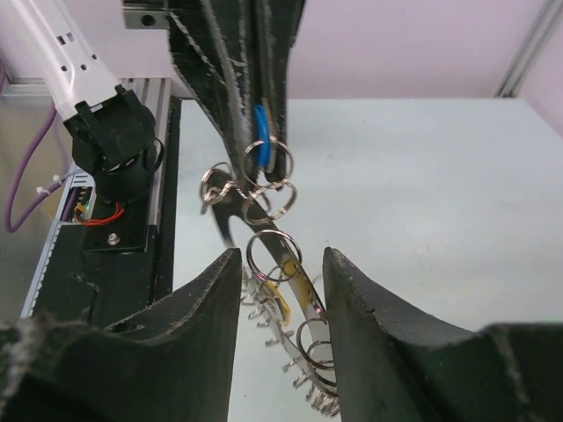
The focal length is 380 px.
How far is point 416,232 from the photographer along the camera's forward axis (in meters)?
0.519

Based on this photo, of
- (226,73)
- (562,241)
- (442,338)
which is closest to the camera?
(442,338)

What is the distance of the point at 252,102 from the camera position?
0.129 m

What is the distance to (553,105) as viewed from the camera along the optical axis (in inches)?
28.70

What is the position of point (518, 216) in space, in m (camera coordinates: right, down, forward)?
(0.351, 0.008, 0.554)

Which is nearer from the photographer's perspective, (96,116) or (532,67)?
(96,116)

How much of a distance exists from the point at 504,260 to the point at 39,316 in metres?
0.562

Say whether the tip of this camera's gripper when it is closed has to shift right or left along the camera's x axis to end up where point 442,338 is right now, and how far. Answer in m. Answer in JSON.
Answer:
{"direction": "right", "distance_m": 0.027}

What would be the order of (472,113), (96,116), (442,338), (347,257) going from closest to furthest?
(442,338)
(96,116)
(347,257)
(472,113)

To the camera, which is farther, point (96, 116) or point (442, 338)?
point (96, 116)

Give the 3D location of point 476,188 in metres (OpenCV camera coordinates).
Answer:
(0.305, -0.035, 0.588)

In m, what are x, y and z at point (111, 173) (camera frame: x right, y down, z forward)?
(-0.203, -0.044, 0.450)

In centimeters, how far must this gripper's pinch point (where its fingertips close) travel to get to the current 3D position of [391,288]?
34.2

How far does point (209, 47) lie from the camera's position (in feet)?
0.481

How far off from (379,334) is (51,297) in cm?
43.8

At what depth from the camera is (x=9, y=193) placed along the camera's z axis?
0.493m

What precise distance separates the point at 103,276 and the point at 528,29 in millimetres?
878

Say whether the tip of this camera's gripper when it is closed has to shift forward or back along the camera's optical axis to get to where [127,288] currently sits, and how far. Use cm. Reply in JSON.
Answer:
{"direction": "forward", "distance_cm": 27.4}

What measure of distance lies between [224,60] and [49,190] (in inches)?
19.10

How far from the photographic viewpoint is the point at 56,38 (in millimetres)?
371

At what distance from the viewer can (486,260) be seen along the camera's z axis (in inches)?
19.50

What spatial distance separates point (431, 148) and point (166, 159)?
0.441 meters

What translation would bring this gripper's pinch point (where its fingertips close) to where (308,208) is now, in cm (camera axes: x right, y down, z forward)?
(3.7, -2.1, 38.3)

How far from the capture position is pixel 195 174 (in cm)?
56.4

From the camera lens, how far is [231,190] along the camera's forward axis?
0.145 m

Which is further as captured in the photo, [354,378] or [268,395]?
[268,395]

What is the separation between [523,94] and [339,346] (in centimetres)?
90.4
